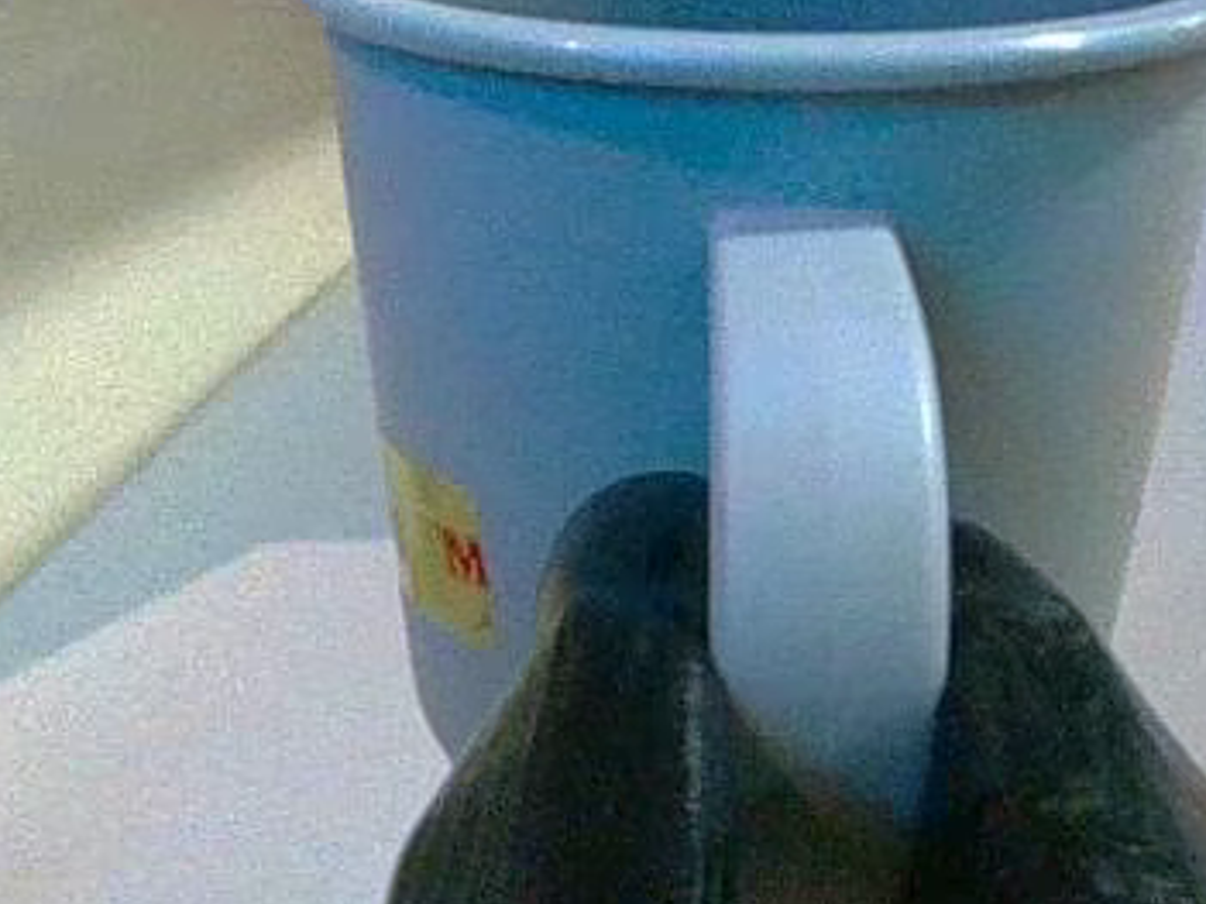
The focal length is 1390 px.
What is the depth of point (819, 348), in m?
0.077
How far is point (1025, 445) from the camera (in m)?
0.107
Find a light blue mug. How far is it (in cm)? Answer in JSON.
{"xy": [778, 245], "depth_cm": 8.4}
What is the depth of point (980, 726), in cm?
6.6
